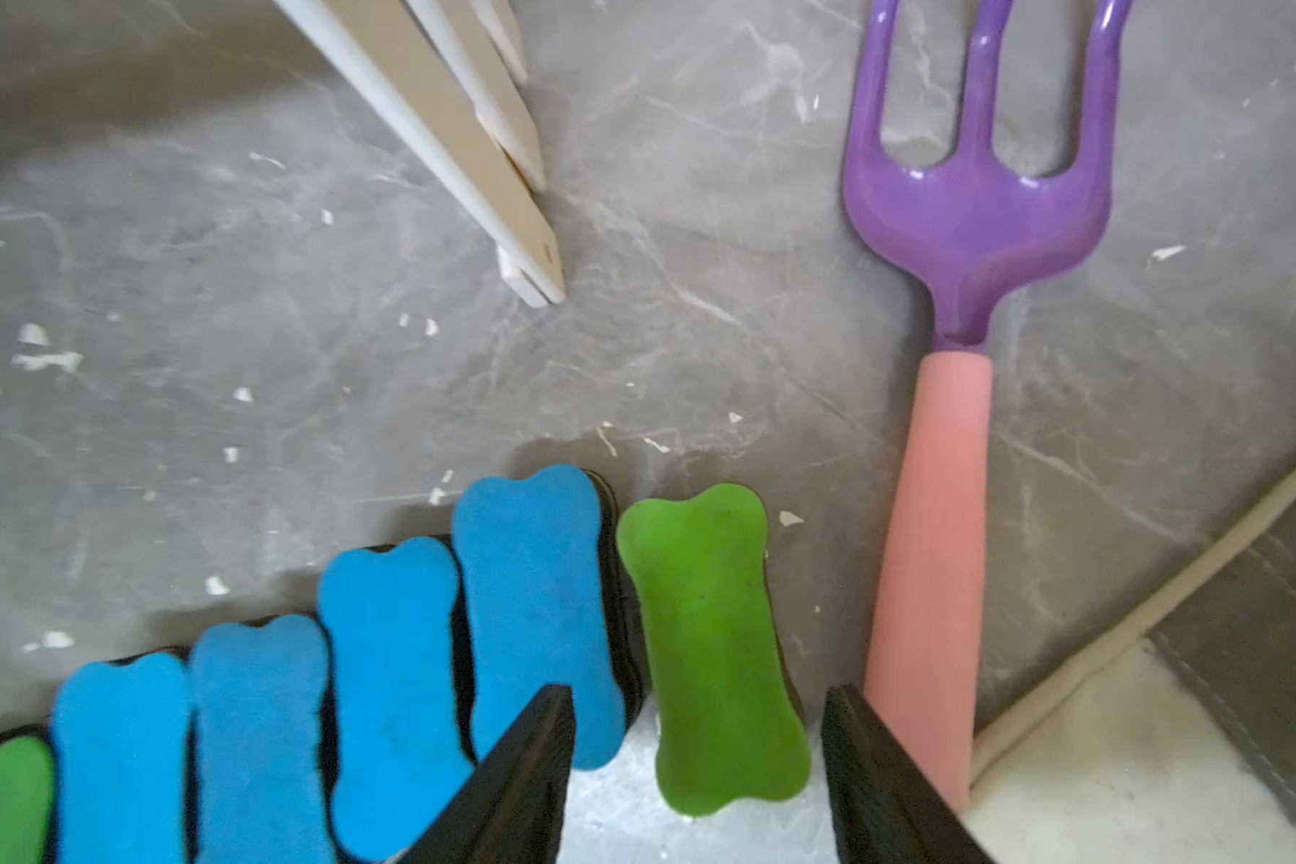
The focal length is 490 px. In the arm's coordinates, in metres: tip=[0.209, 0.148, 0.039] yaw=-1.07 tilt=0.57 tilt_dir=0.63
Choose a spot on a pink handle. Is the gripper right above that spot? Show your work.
Pink handle: at (927, 625)
Going straight down, the gripper lands at: (699, 671)
Offset right in the image: about 0.055 m
Offset up in the image: about 0.011 m
Image right, in the arm's axes = (cos(yaw), sin(yaw)) = (cos(-1.07), sin(-1.07)) = (0.480, -0.877)
Image up, in the arm's axes = (-sin(yaw), cos(yaw)) = (0.877, 0.480)
Move = offset right * image right + offset up * image up = 0.055 * (0.480, -0.877) + 0.011 * (0.877, 0.480) = (0.036, -0.043) m
Target = tip + move = (0.209, 0.148) + (0.036, -0.043) = (0.245, 0.105) m
Length of the move = sqrt(0.036^2 + (-0.043)^2) = 0.056 m
Lined up (within 0.02 m)? 0.056 >= 0.02, so no
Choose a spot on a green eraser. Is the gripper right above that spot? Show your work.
Green eraser: at (691, 547)
Going straight down, the gripper lands at: (699, 671)
Offset right in the image: about -0.002 m
Offset up in the image: about 0.027 m
Image right, in the arm's axes = (cos(yaw), sin(yaw)) = (cos(-1.07), sin(-1.07)) = (0.480, -0.877)
Image up, in the arm's axes = (-sin(yaw), cos(yaw)) = (0.877, 0.480)
Move = offset right * image right + offset up * image up = -0.002 * (0.480, -0.877) + 0.027 * (0.877, 0.480) = (0.023, 0.015) m
Target = tip + move = (0.209, 0.148) + (0.023, 0.015) = (0.232, 0.163) m
Length of the move = sqrt(0.023^2 + 0.015^2) = 0.027 m
Lined up (within 0.02 m)? 0.027 >= 0.02, so no
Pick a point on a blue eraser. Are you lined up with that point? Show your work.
Blue eraser: at (259, 670)
Going straight down, the gripper lands at: (699, 671)
Offset right in the image: about -0.116 m
Offset up in the image: about -0.005 m
Image right, in the arm's axes = (cos(yaw), sin(yaw)) = (cos(-1.07), sin(-1.07)) = (0.480, -0.877)
Image up, in the arm's axes = (-sin(yaw), cos(yaw)) = (0.877, 0.480)
Move = offset right * image right + offset up * image up = -0.116 * (0.480, -0.877) + (-0.005) * (0.877, 0.480) = (-0.060, 0.099) m
Target = tip + move = (0.209, 0.148) + (-0.060, 0.099) = (0.149, 0.247) m
Length of the move = sqrt((-0.060)^2 + 0.099^2) = 0.116 m
Lined up (within 0.02 m)? 0.116 >= 0.02, so no
